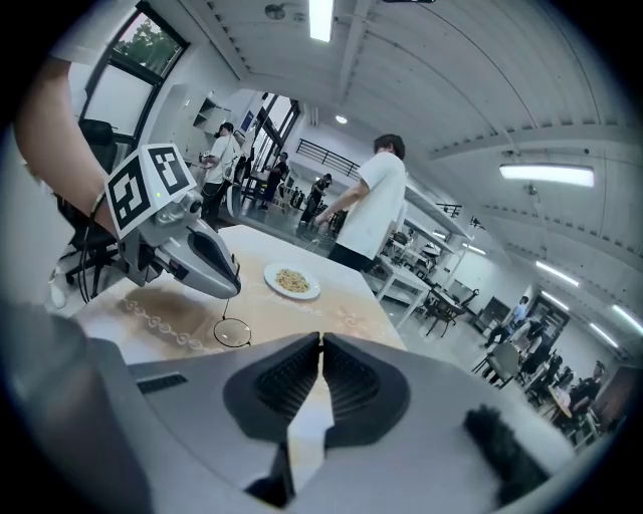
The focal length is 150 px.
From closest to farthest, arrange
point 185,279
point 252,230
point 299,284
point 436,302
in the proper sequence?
1. point 185,279
2. point 299,284
3. point 252,230
4. point 436,302

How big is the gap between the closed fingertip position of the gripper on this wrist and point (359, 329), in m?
0.267

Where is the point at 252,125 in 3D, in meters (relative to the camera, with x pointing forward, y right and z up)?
(2.813, -1.777, 3.274)

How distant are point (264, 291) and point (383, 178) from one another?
35.87 inches

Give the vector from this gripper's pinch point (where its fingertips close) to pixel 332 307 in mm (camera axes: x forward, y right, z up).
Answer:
(262, 26, -72)

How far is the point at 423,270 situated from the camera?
8.434ft

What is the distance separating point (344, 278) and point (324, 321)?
284 mm

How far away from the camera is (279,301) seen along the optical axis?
0.306m

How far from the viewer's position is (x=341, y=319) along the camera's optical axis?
33.9 cm

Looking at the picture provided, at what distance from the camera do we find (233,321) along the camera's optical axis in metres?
0.209

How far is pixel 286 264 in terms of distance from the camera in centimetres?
45.4

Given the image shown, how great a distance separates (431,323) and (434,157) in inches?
127.78

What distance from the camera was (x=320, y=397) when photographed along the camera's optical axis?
0.160 m

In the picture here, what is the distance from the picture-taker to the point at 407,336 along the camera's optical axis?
190.3cm

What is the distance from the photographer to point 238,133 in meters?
2.231

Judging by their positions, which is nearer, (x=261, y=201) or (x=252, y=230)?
(x=252, y=230)

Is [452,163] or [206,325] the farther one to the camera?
[452,163]

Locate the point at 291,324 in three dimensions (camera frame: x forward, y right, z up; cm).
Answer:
(26.4, -6.1, -12.4)

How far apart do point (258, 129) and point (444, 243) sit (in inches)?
208.49

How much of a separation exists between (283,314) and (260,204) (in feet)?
13.707

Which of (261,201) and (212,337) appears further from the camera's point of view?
(261,201)

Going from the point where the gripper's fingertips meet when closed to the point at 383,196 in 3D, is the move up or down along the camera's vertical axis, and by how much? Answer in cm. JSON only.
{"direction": "up", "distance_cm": 43.5}

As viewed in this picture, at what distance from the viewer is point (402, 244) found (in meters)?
2.329

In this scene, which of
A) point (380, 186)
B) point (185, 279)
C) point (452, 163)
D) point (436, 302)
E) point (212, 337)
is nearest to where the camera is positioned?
point (185, 279)

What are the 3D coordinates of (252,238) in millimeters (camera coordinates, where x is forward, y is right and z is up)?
(543, -275, 75)

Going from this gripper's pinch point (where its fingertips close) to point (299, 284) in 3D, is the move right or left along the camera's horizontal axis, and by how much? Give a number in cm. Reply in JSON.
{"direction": "left", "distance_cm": 5.5}

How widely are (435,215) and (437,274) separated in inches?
49.01
